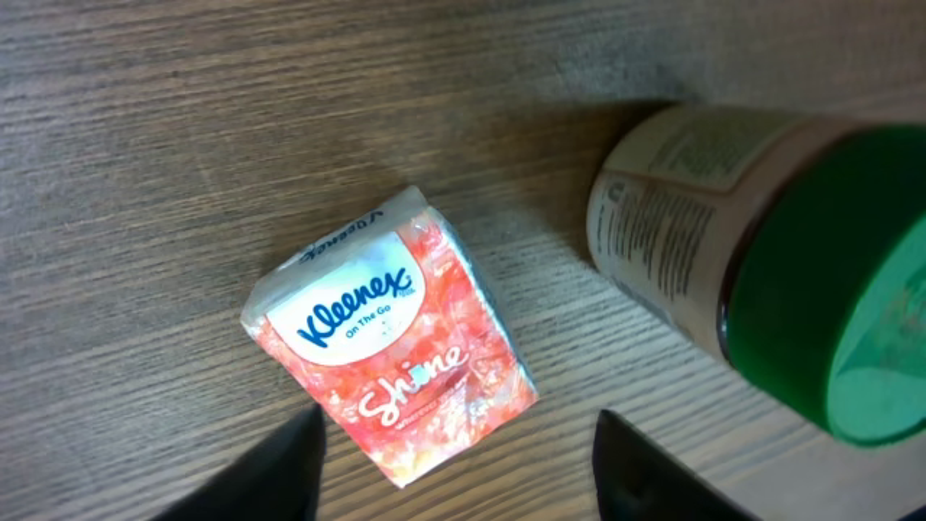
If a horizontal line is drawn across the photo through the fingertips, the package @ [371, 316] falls above it.
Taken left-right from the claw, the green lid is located 68 millimeters right.
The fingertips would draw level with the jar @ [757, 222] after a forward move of 21 millimeters.
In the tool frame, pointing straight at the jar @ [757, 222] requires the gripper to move up.
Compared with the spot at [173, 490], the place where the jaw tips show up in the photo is higher.
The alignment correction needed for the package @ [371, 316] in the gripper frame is 22 millimeters left and 10 millimeters up.
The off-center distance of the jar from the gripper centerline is 63 millimeters right.
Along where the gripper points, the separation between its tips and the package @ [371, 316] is 28 millimeters.
